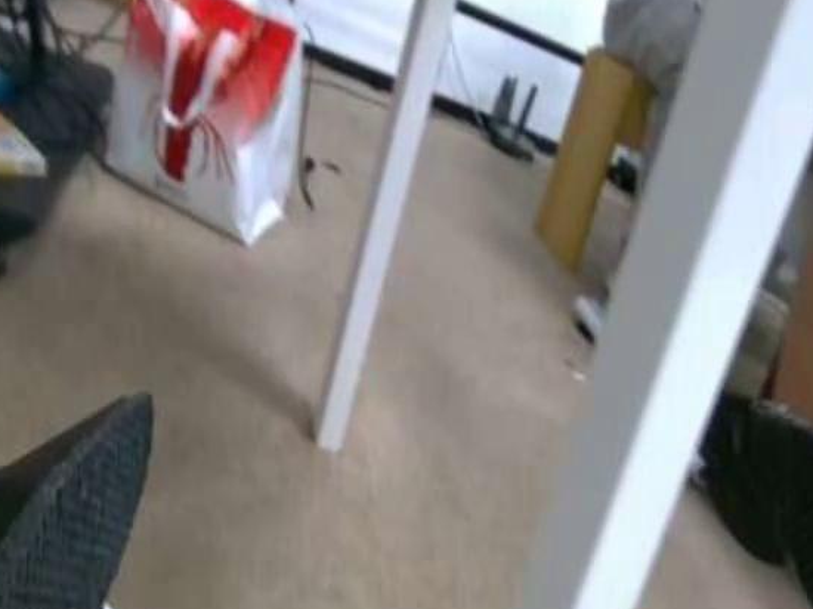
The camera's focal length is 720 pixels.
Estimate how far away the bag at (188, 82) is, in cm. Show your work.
Physical span ≈ 30.4 cm
Edges: (121, 69), (300, 104)
Span in the image = √((300 − 121)² + (104 − 69)²) = 182 px
Distance from the camera = focal length × physical span ÷ span in the image = 720 × 30.4 ÷ 182 = 120.3 cm
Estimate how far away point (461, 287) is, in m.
1.491
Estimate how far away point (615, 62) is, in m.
1.778
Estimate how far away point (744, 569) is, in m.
1.011
